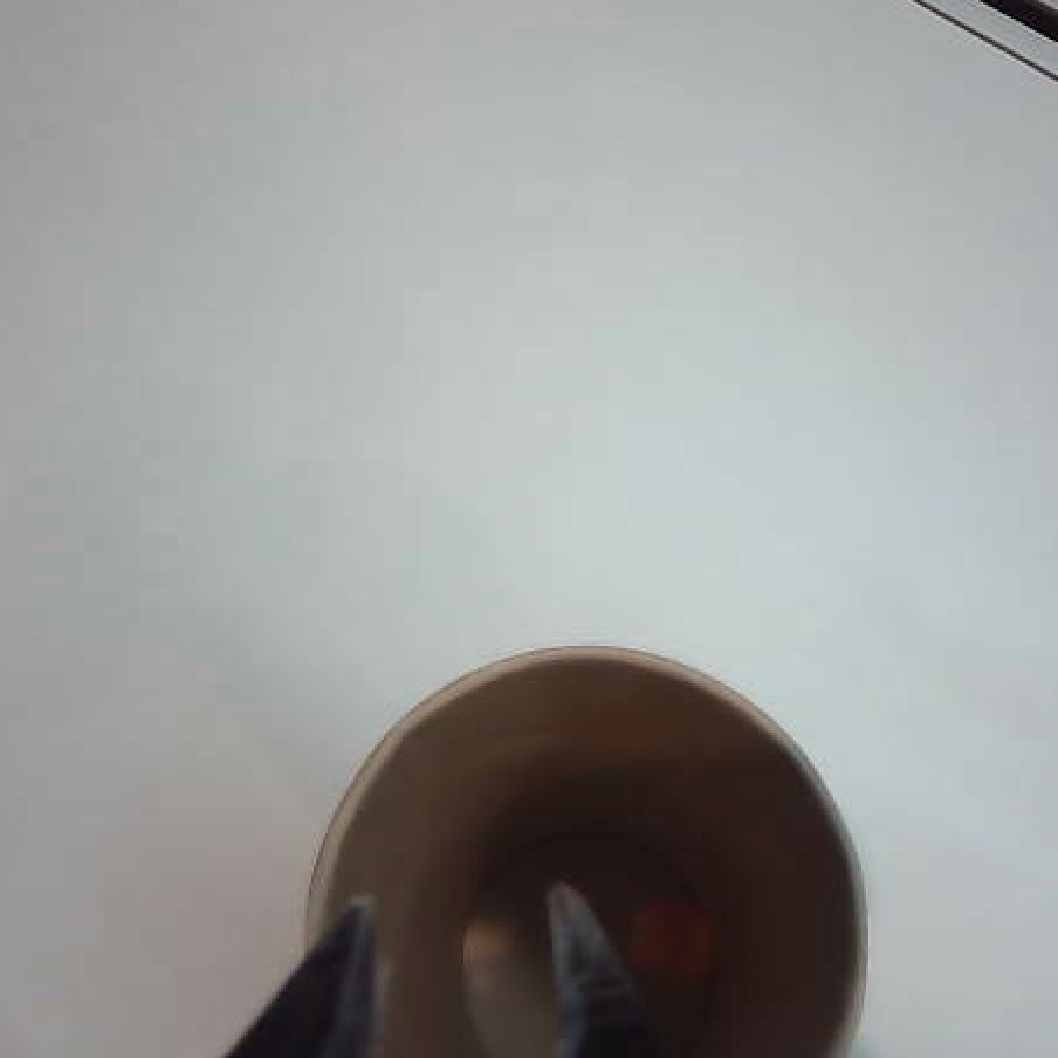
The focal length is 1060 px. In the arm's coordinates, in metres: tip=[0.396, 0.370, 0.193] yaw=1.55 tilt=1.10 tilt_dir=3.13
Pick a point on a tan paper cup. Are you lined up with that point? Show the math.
Tan paper cup: at (607, 771)
Going straight down, the gripper lands at: (529, 1044)
Offset right in the image ≈ 0.015 m
Offset up in the image ≈ 0.043 m
Image right, in the arm's axes = (cos(yaw), sin(yaw)) = (cos(1.55), sin(1.55)) = (0.021, 1.000)
Image up, in the arm's axes = (-sin(yaw), cos(yaw)) = (-1.000, 0.021)
Move = offset right × image right + offset up × image up = 0.015 × (0.021, 1.000) + 0.043 × (-1.000, 0.021) = (-0.043, 0.016) m
Target = tip + move = (0.396, 0.370) + (-0.043, 0.016) = (0.353, 0.386) m
Length of the move = √((-0.043)² + 0.016²) = 0.046 m
Lined up (within 0.02 m)? 0.046 ≥ 0.02, so no
